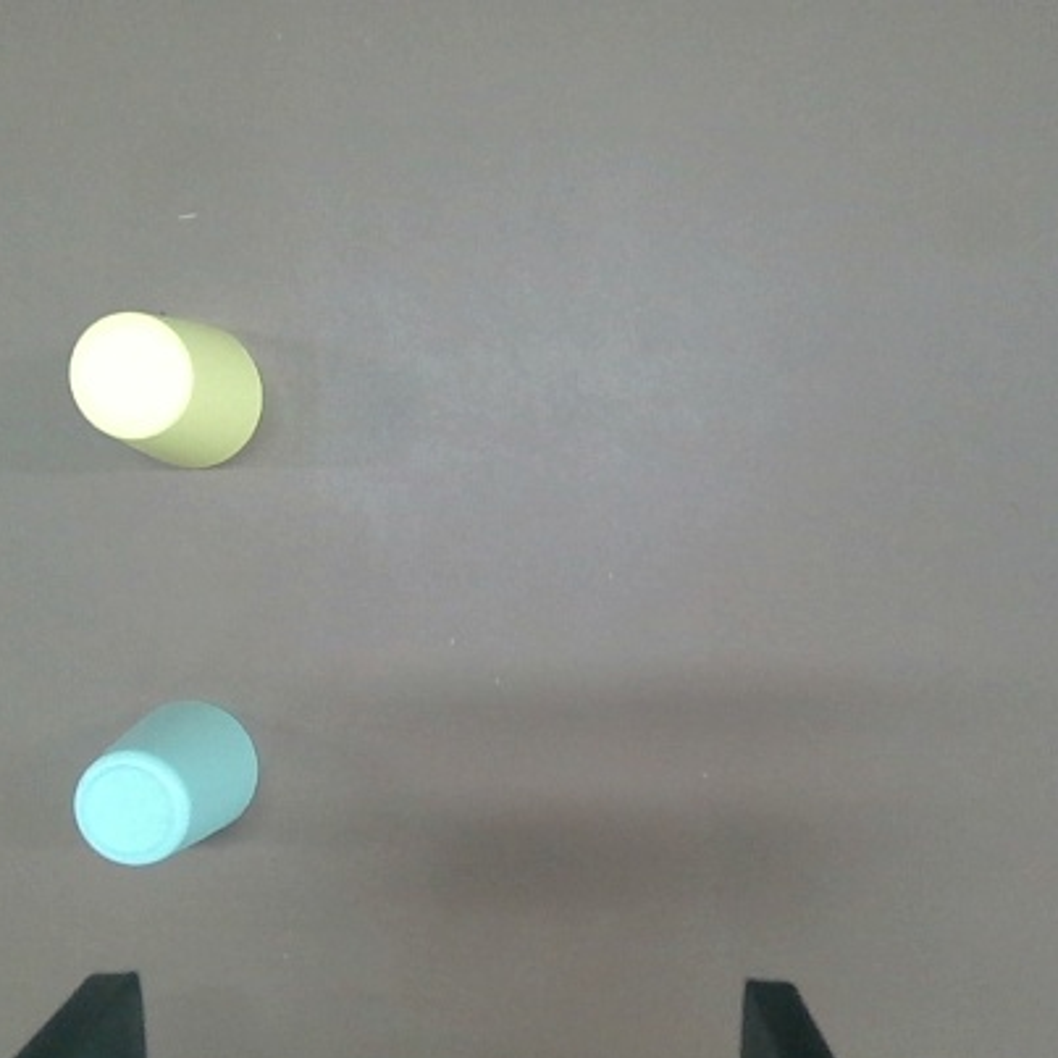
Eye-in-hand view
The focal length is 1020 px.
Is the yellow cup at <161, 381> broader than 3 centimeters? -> Yes
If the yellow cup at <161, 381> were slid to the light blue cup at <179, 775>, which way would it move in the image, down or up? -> Down
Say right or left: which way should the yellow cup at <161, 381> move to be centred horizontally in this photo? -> Right
